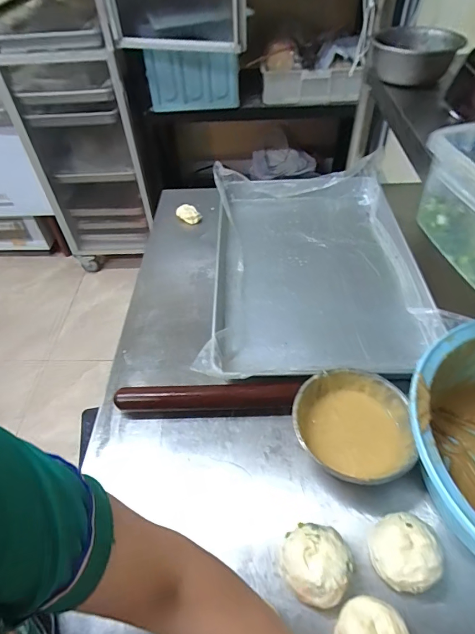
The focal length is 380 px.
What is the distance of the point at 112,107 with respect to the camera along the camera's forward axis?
164.1 cm

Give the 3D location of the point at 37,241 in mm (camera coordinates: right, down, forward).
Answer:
(-1288, -484, 2434)

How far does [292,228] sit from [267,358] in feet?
1.278

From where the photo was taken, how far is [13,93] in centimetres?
179.3

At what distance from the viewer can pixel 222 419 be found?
61.0 cm

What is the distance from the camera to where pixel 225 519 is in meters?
0.535

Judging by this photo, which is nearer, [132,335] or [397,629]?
[397,629]

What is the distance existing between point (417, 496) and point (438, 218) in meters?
0.366

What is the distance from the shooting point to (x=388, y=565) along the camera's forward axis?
1.430ft

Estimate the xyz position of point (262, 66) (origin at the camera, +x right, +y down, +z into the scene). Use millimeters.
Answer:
(99, -990, 1529)

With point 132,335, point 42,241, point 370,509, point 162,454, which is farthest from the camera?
point 42,241

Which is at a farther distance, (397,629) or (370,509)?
(370,509)

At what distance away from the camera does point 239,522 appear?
0.531 m

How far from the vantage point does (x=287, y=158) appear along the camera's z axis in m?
2.142

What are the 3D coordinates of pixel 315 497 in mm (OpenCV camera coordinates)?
(111, 258, 537)

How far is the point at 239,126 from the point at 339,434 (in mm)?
1672

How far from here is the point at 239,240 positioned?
894mm

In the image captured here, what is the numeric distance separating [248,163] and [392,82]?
1562 mm

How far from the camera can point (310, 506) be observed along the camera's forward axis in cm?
53.2

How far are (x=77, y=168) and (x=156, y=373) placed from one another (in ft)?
5.507

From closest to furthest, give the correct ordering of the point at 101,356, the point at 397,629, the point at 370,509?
1. the point at 397,629
2. the point at 370,509
3. the point at 101,356

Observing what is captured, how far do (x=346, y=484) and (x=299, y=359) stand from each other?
0.744ft

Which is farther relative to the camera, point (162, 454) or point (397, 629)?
point (162, 454)
